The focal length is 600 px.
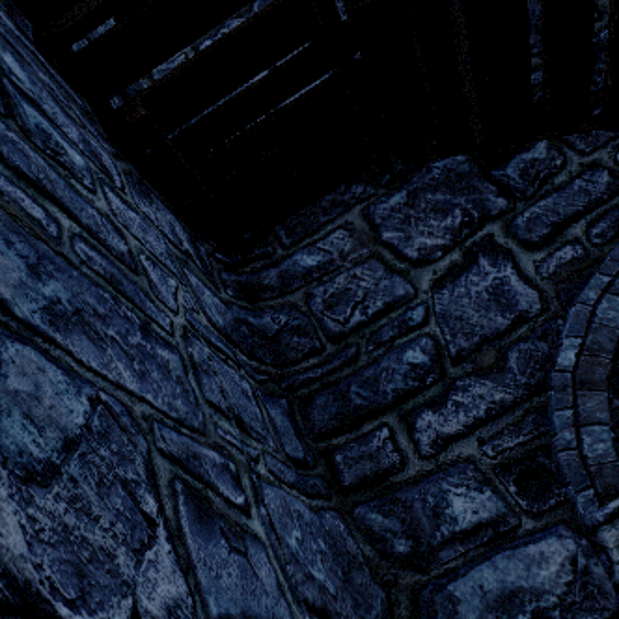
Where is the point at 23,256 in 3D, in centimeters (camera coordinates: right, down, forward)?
(-93, -17, 193)

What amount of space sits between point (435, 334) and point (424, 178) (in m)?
1.40

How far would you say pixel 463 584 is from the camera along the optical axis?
3.35 metres

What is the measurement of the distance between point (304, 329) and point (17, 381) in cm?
314

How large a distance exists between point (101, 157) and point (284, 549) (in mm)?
2421

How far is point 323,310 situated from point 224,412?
1.81m

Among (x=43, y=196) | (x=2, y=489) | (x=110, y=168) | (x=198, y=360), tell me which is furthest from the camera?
(x=110, y=168)

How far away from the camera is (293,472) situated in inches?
138

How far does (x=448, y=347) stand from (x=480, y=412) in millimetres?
514

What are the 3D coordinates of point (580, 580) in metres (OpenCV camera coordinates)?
(1.47, 1.48, 3.16)

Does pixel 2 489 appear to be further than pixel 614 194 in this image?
No

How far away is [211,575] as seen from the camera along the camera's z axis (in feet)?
6.12

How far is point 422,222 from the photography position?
4.65 m

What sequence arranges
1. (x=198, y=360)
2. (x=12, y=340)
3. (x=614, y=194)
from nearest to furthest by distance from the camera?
(x=12, y=340) → (x=198, y=360) → (x=614, y=194)

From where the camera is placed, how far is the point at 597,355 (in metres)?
3.62

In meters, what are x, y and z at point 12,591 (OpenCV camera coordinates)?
(-0.57, 0.55, 1.10)

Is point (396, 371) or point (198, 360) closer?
point (198, 360)

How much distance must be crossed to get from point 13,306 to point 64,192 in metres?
1.06

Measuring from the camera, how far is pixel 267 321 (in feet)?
15.1

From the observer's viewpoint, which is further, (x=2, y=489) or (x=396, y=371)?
(x=396, y=371)

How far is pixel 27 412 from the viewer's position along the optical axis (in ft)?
4.83

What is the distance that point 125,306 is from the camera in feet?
8.26

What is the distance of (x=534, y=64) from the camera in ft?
16.4
